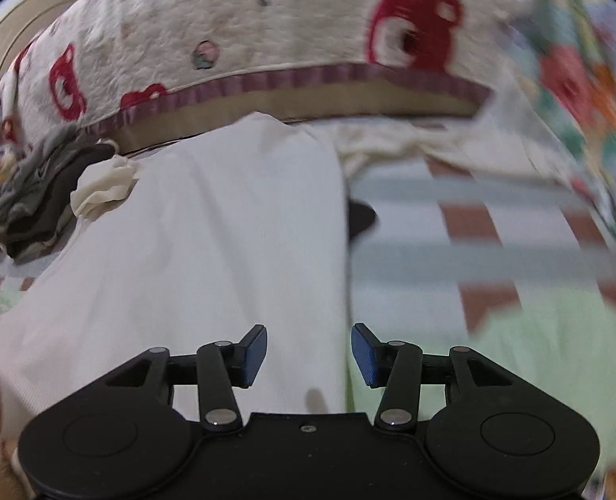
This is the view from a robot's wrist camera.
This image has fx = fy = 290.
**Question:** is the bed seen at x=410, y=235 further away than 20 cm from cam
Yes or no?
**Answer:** yes

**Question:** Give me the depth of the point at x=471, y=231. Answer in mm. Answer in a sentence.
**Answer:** Seen from the camera, the point at x=471, y=231 lies at a depth of 321 mm.

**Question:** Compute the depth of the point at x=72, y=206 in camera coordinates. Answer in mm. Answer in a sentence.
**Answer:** The point at x=72, y=206 lies at roughly 445 mm from the camera.

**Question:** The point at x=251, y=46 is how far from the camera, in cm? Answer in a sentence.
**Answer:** In this image, the depth of the point at x=251, y=46 is roughly 50.5 cm.

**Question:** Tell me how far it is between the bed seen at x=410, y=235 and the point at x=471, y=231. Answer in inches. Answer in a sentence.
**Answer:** The segment joining the bed seen at x=410, y=235 and the point at x=471, y=231 has a length of 3.1 in.

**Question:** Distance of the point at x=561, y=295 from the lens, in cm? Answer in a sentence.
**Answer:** From the lens, the point at x=561, y=295 is about 23.8 cm away.

